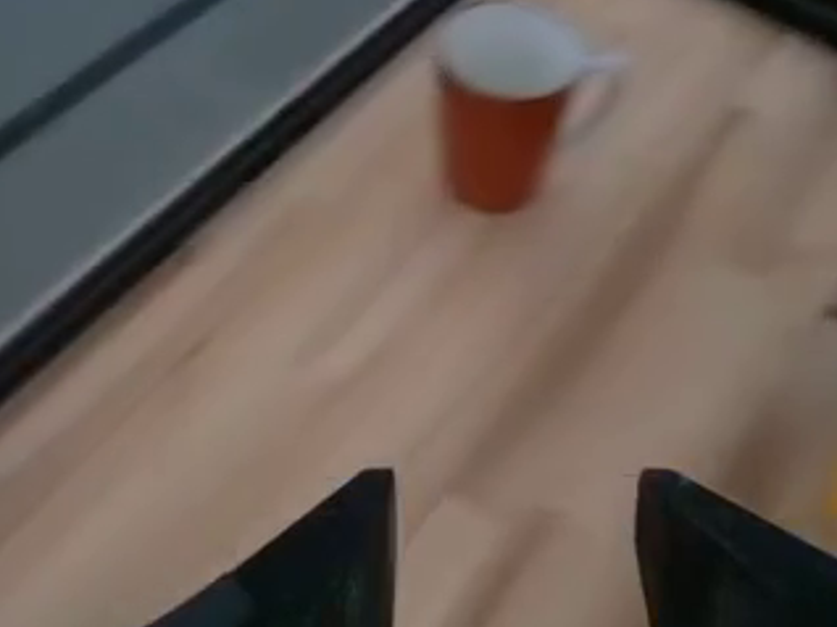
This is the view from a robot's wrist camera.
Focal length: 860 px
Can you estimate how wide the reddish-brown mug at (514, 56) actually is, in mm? Maybe 94 millimetres.
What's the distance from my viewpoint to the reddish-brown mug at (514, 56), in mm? About 539 millimetres.
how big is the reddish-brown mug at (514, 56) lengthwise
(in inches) Looks like 5.3 inches.
